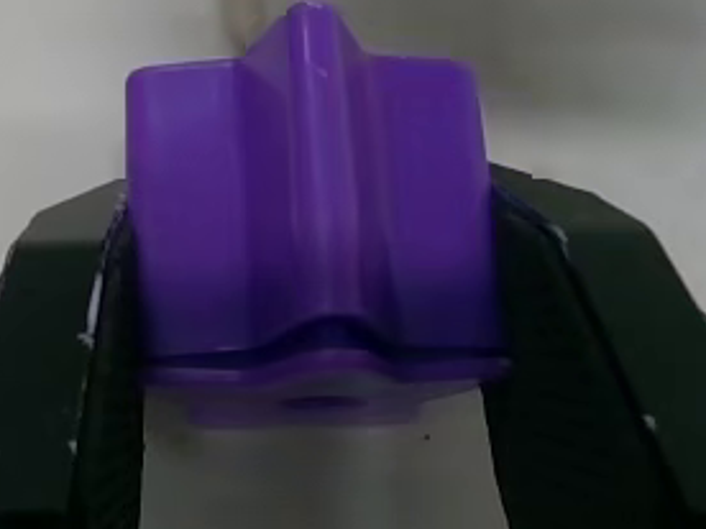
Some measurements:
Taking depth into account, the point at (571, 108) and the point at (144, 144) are 5.7 cm apart.
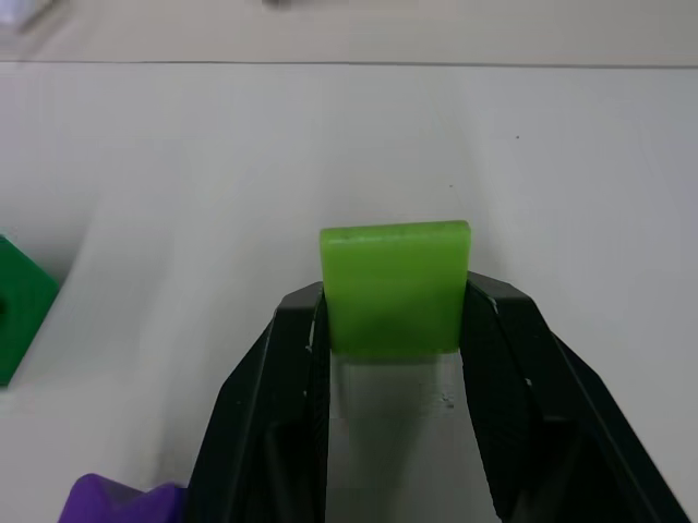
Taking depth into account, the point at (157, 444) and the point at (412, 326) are 6.5 cm apart.
